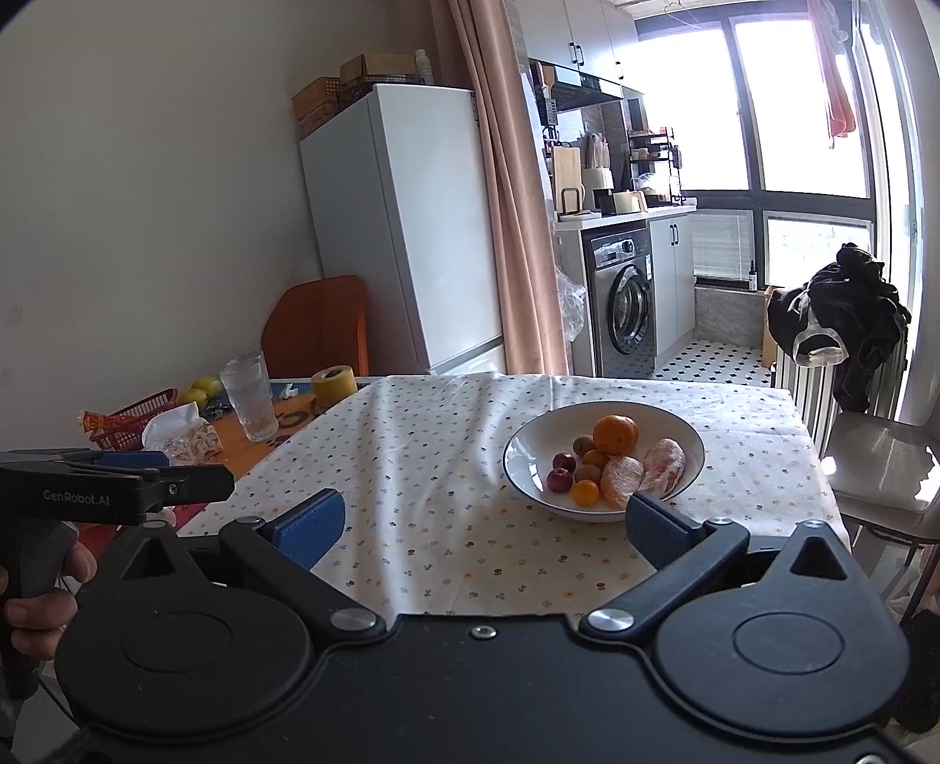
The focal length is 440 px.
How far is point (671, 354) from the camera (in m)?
2.459
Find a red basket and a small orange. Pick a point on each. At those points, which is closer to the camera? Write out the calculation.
Red basket: pixel (122, 439), depth ≈ 63.8 cm
Small orange: pixel (615, 434), depth ≈ 42.7 cm
Depths: 42.7 < 63.8
Answer: small orange
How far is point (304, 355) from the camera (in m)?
1.373
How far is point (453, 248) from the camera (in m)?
1.266
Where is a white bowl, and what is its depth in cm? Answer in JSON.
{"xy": [530, 452], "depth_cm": 47.4}
